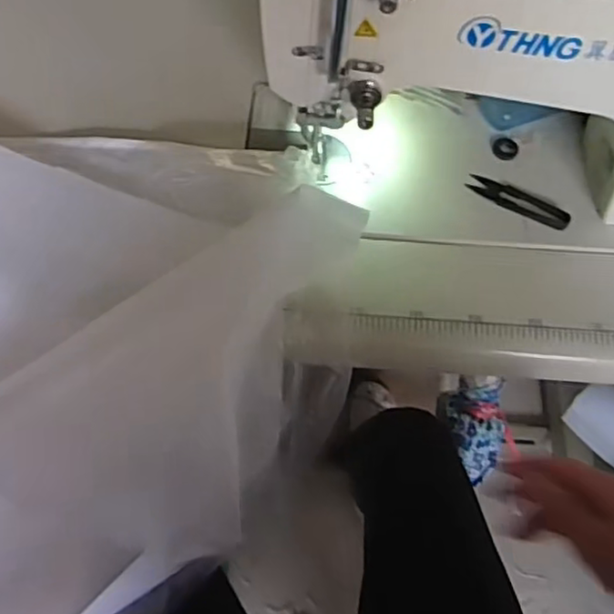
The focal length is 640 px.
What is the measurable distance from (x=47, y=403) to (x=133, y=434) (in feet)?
0.222

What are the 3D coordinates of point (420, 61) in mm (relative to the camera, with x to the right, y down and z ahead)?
(81, -175, 459)

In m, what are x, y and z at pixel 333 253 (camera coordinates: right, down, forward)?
(0.022, -0.044, 0.531)

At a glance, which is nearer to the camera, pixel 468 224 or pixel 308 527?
pixel 468 224

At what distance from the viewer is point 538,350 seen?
1.797ft

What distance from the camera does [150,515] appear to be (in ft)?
1.650

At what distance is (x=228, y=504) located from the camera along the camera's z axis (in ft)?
1.751

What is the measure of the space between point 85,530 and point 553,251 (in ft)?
1.451

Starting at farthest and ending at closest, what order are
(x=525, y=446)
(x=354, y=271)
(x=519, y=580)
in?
(x=525, y=446)
(x=519, y=580)
(x=354, y=271)

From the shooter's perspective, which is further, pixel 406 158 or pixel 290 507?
pixel 290 507

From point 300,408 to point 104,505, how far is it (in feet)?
0.581

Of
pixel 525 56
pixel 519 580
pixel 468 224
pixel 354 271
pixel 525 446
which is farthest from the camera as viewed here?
pixel 525 446

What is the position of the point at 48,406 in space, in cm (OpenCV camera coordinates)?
(-18.7, 7.2, 46.4)

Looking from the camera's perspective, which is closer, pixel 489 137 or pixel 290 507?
pixel 489 137

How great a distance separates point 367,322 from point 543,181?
0.235 m

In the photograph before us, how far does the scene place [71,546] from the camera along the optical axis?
47.0 cm

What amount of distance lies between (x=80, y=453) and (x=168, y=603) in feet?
0.587

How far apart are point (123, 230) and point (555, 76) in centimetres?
35.7

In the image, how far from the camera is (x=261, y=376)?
535 mm

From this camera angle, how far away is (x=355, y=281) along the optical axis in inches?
21.16

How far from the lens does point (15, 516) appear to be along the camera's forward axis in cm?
44.3

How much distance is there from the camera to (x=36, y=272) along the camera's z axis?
0.538 meters

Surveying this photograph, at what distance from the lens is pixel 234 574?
3.737 ft
